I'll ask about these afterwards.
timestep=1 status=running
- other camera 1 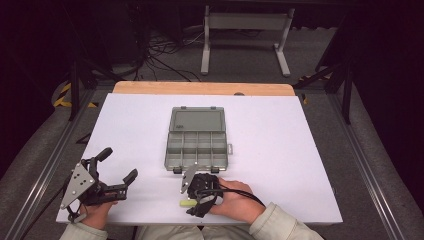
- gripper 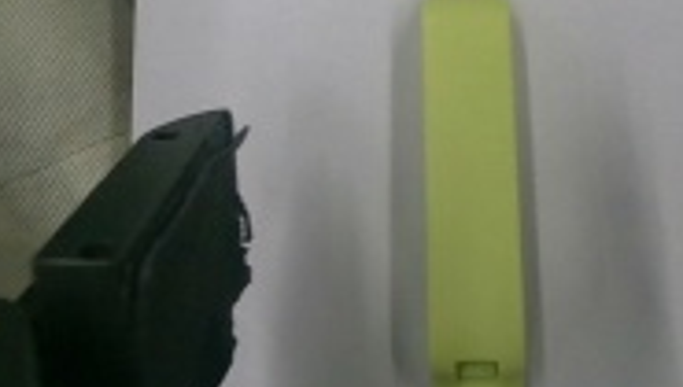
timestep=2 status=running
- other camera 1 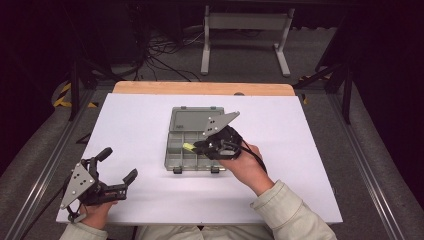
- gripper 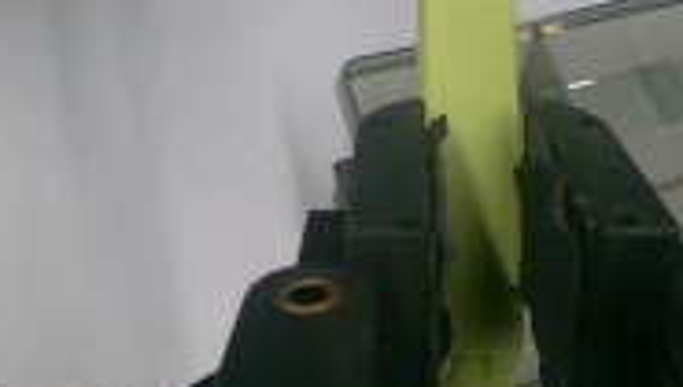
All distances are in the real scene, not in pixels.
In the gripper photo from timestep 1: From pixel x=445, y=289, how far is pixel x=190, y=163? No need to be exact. 4 centimeters
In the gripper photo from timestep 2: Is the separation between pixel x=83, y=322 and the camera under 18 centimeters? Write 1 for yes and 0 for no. 0
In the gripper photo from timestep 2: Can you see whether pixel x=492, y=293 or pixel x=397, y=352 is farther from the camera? pixel x=492, y=293
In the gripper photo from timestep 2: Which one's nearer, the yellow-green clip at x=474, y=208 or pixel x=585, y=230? pixel x=585, y=230
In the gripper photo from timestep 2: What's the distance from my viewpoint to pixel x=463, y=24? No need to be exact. 10 centimeters
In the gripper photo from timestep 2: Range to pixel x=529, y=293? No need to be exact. 9 centimeters
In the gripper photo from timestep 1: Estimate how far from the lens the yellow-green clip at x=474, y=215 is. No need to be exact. 11 centimeters
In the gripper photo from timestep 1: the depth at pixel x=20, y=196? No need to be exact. 15 centimeters
